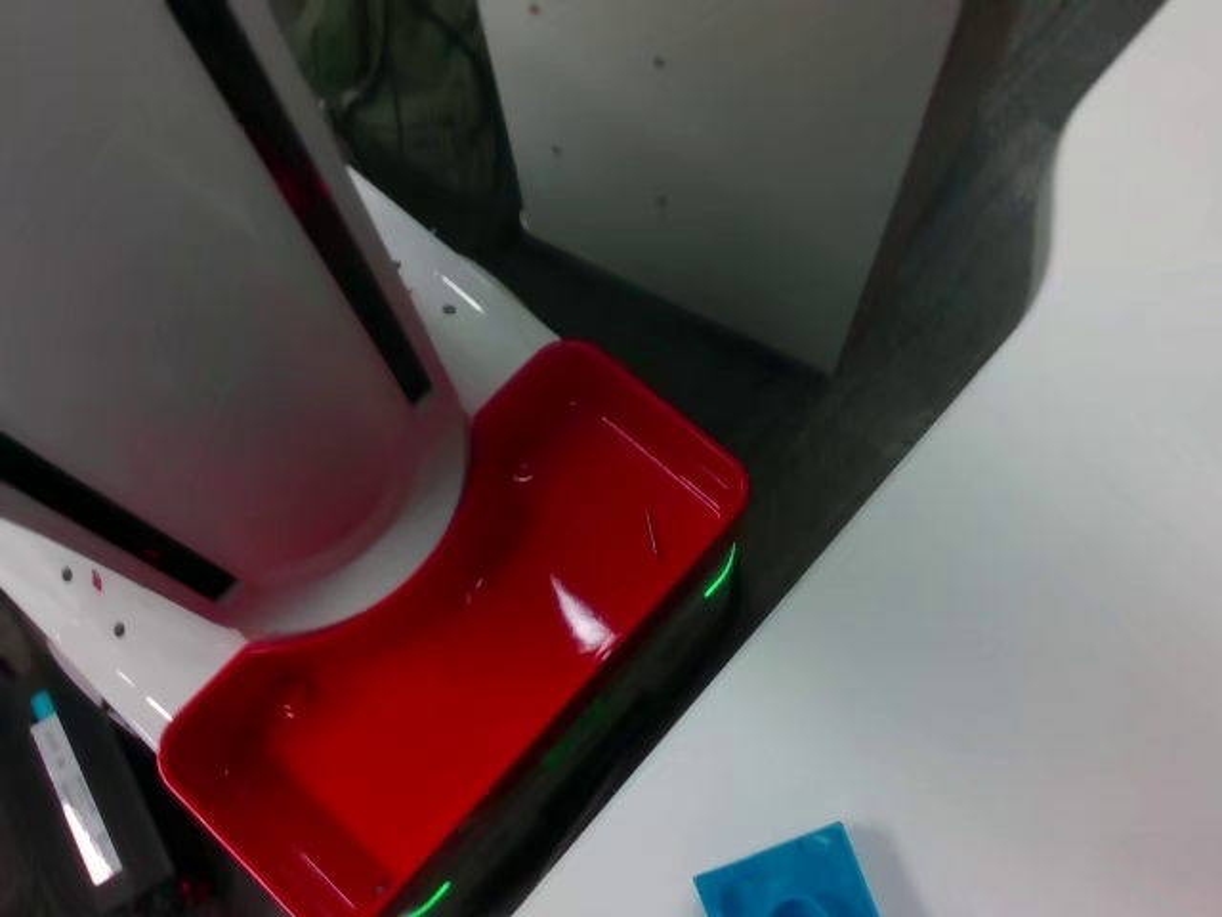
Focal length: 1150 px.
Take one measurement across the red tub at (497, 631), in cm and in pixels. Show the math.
True size ≈ 35.8 cm
Edge pixels: (237, 857), (674, 413)
Size in the image = √((674 − 237)² + (857 − 413)²) = 623 px
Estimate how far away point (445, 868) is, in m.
0.678
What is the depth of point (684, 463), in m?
0.754
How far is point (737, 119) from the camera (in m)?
0.771
